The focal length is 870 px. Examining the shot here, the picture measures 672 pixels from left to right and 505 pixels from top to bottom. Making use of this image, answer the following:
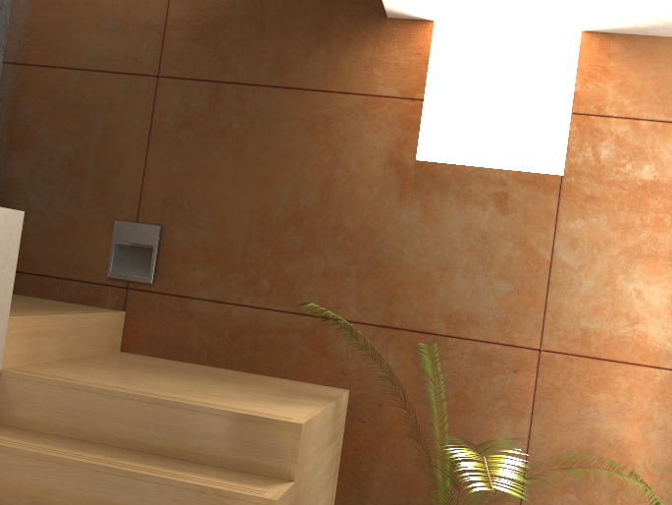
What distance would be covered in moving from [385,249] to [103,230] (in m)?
1.29

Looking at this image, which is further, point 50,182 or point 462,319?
point 50,182

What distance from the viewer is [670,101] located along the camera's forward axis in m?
3.55

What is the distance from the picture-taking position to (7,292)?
2858 mm

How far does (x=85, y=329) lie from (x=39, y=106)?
3.86ft

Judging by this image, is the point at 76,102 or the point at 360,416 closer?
the point at 360,416

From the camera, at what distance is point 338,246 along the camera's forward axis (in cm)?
373

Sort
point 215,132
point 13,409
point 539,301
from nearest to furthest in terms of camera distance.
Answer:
point 13,409 < point 539,301 < point 215,132

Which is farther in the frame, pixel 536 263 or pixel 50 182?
pixel 50 182

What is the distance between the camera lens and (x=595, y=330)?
3.55m

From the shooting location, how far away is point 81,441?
2808 millimetres

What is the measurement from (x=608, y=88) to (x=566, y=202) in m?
0.49

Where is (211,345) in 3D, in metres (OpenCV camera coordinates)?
(-0.55, 0.41, 3.80)

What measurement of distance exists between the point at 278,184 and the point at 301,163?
14cm

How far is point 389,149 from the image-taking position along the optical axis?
372 cm

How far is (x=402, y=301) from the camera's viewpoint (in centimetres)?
368

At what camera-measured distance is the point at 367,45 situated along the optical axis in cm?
376

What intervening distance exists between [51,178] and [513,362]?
2.22 m

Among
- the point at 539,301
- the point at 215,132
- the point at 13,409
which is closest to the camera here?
the point at 13,409

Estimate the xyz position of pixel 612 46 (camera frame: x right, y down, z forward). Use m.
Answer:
(1.12, -0.84, 3.59)

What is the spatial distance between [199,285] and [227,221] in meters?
0.31

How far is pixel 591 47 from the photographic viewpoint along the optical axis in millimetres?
3609

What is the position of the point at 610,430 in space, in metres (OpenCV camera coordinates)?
(1.08, 0.70, 3.53)
